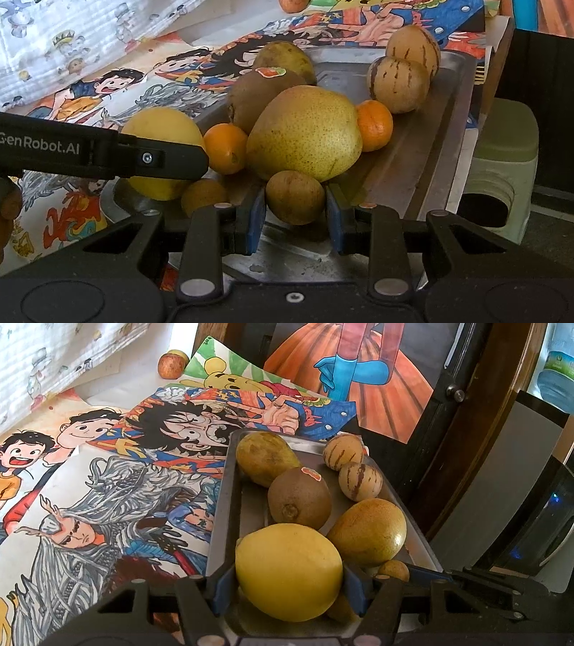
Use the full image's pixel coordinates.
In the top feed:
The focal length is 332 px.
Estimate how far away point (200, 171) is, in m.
0.164
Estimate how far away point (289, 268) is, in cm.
14.0
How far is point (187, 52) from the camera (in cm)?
52.3
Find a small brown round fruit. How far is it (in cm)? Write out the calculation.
Pixel: (295, 196)
Edges: (295, 170), (295, 226)
Span in pixels = 226 - 170 = 56 px
Actual span: about 2.4 cm
Depth = focal length * actual span / span in pixels = 332 * 2.4 / 56 = 14.2 cm
